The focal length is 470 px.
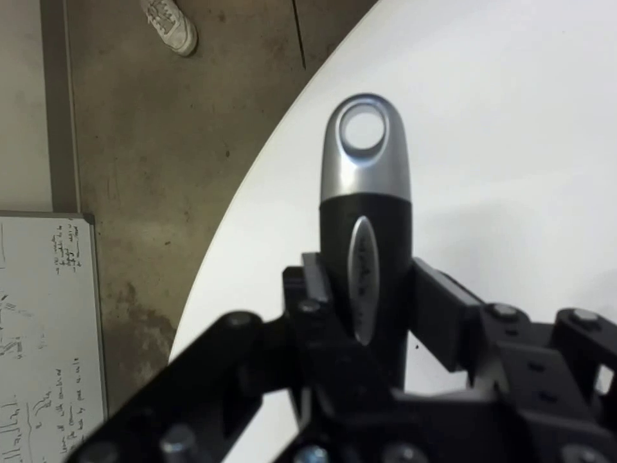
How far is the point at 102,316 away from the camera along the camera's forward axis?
1715 millimetres

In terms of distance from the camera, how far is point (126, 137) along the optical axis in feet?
5.470

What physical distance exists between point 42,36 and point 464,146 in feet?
6.777

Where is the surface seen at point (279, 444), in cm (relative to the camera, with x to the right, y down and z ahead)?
(-1.8, 13.0, 28.9)

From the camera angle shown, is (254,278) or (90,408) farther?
(90,408)

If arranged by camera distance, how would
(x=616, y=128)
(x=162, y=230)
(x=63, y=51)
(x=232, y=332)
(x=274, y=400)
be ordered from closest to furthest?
(x=232, y=332) → (x=616, y=128) → (x=274, y=400) → (x=162, y=230) → (x=63, y=51)

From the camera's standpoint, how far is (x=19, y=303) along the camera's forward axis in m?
1.498

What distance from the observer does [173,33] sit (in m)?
1.404

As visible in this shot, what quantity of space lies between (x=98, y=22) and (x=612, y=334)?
6.784ft

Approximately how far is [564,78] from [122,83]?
5.718ft

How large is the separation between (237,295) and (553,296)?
0.180 metres

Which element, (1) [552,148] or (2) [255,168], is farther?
(2) [255,168]

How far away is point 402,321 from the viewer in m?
0.155

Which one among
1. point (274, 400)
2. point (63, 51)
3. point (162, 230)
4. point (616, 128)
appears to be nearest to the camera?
point (616, 128)

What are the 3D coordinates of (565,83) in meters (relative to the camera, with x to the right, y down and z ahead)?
(0.114, -0.066, 0.220)

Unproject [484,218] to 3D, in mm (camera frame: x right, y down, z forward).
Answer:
(85, -6, 236)

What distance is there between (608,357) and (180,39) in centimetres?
151.5

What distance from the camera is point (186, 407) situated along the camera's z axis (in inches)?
3.47

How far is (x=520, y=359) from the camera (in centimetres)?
10.0

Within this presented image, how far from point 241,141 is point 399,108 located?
116.2 centimetres

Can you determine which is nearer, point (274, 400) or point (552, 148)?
point (552, 148)

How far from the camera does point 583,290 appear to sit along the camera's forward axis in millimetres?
215

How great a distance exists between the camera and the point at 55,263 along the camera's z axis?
5.336 feet
